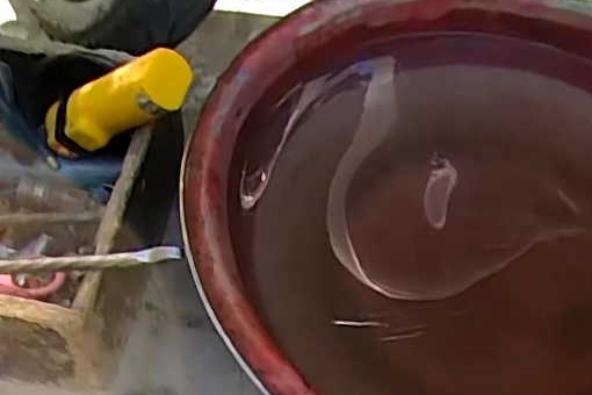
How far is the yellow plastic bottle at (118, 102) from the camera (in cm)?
47.7
